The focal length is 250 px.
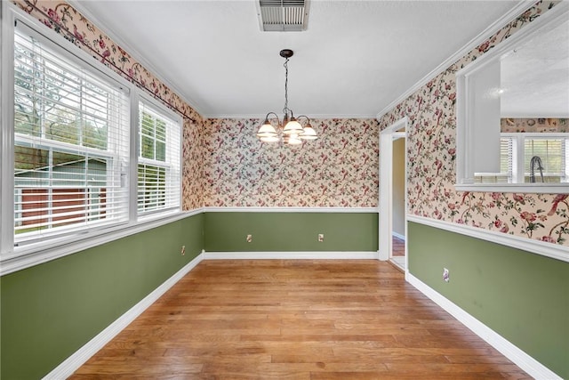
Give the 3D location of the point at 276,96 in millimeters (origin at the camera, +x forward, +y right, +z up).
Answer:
(3424, -103, 1271)

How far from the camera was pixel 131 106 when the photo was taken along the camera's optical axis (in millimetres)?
2324

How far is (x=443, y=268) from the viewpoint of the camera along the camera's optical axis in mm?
2605

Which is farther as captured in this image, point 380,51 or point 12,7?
point 380,51

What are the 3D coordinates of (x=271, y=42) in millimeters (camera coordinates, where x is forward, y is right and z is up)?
(2129, -109, 1249)

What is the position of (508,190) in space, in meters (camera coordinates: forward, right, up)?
(1.84, 1.63, 0.00)

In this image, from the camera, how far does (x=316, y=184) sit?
4340mm

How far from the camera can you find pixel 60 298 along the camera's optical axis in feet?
5.26

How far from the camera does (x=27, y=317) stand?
139 cm

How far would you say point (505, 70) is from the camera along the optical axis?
8.12 feet

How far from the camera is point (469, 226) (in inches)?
88.4

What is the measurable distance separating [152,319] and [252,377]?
1233mm

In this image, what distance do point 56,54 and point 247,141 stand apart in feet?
9.33

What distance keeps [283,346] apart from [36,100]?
231cm

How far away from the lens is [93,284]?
1.87 metres

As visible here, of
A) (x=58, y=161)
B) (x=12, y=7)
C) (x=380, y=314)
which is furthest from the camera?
(x=380, y=314)

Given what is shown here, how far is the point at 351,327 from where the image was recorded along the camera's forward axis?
2209 mm

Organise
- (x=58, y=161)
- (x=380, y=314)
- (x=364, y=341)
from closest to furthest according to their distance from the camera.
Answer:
(x=58, y=161) → (x=364, y=341) → (x=380, y=314)

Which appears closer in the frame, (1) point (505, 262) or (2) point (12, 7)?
(2) point (12, 7)

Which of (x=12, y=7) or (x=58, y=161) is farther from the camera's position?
(x=58, y=161)

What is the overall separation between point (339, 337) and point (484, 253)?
54.8 inches

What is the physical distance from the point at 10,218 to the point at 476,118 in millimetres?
3406

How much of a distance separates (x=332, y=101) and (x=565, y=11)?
233 centimetres
